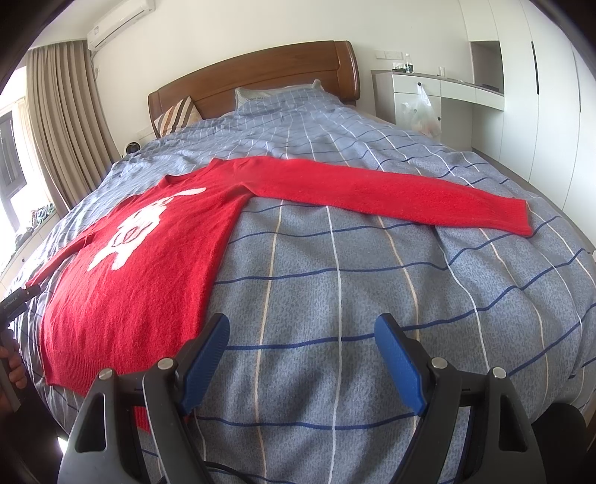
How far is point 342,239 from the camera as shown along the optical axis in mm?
185

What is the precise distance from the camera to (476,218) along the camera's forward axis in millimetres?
161

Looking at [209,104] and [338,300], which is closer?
[338,300]

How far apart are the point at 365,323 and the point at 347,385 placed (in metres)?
0.037

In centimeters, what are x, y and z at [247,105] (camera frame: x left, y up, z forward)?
(35.9, 100.0, 126.9)

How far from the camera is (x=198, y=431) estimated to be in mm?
100

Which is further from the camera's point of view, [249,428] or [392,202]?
[392,202]

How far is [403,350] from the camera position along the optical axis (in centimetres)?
7.9

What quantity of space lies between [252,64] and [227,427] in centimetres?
198.5

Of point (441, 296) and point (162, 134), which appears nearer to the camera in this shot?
point (441, 296)

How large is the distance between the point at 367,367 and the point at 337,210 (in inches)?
5.76

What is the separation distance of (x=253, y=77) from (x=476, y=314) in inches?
75.61

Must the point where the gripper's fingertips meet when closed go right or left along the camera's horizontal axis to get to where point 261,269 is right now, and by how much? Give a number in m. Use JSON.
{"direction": "left", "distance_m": 0.030}

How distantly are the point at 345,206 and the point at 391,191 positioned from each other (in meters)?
0.058

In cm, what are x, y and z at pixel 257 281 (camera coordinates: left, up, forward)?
(3.0, -1.9, 16.1)

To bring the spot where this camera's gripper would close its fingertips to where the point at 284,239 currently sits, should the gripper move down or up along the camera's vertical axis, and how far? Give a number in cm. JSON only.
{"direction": "up", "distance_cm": 4.9}

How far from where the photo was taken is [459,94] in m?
1.092

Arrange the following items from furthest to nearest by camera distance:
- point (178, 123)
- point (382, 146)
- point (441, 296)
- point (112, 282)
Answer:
point (178, 123) > point (382, 146) > point (112, 282) > point (441, 296)

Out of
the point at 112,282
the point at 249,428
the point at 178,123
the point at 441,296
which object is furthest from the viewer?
the point at 178,123

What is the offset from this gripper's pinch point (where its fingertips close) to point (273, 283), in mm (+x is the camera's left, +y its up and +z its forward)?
(20, 17, 29)

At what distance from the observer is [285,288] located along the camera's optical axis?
0.504 ft

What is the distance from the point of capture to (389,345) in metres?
0.091

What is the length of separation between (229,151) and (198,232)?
376 mm

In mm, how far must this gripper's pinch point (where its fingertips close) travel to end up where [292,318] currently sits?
11

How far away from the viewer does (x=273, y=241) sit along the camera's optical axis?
19.1 cm

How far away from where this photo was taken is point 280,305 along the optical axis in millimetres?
145

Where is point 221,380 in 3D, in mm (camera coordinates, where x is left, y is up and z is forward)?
(49, -77, 120)
